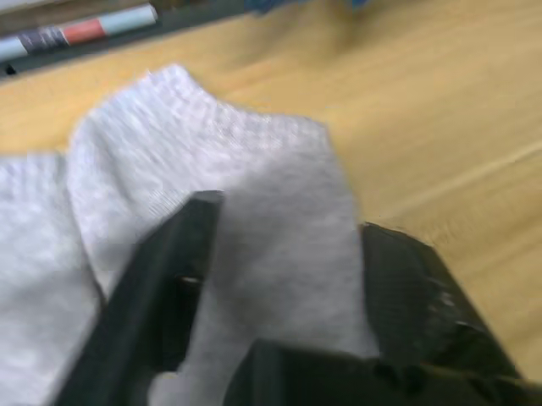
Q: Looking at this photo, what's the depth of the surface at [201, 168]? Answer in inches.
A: 4.4 in
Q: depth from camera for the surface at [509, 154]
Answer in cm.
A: 13.4 cm
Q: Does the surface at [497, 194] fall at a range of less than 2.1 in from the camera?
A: nope
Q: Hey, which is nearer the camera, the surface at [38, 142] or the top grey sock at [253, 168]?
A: the top grey sock at [253, 168]
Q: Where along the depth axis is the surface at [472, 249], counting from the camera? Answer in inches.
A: 4.7 in
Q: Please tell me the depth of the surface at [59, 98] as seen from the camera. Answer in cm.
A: 15.2 cm
